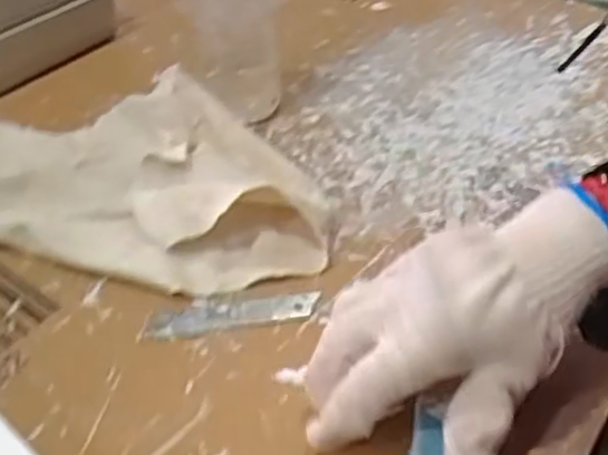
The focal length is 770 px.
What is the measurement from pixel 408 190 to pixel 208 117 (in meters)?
0.144

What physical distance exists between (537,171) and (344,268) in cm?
16.3

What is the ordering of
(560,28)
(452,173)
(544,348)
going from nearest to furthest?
(544,348) → (452,173) → (560,28)

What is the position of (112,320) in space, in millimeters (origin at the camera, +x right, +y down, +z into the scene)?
(-110, 53, 447)

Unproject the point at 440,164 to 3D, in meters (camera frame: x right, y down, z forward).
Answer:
(0.097, -0.045, 0.543)

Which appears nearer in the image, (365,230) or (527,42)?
(365,230)

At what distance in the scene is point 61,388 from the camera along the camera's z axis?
411 mm

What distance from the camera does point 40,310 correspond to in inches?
17.87

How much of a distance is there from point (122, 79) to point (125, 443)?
0.352 m

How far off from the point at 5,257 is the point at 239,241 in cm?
14.8

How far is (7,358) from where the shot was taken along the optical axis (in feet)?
1.406

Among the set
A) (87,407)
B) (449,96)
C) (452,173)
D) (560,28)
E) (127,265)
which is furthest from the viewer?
(560,28)

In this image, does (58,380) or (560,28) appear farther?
(560,28)

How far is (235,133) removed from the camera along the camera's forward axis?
1.635ft

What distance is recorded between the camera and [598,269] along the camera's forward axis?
0.340 meters

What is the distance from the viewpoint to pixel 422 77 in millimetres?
639

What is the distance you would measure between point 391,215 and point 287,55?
0.730ft

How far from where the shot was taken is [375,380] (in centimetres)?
34.4

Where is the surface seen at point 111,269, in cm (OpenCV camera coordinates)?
(-11.7, 2.5, 46.7)

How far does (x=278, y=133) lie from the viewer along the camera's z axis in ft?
1.896

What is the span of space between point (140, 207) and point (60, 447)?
0.159 meters

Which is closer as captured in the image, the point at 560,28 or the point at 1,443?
the point at 1,443

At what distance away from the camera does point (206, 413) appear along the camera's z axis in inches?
15.58
